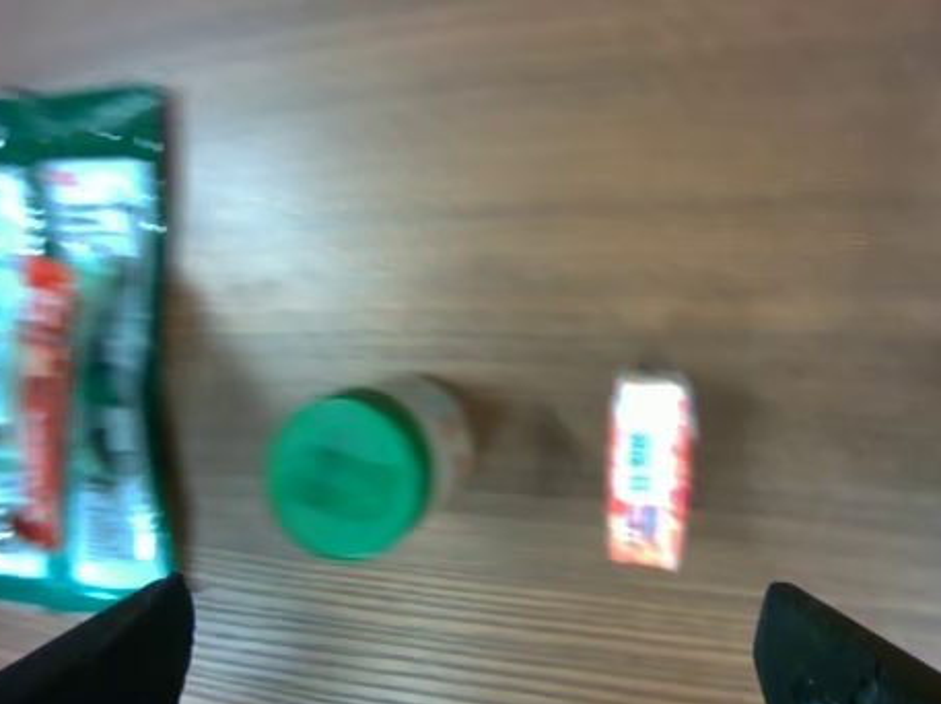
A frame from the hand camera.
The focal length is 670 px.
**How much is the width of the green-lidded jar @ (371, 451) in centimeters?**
6.1

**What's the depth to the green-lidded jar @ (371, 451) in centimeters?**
25.2

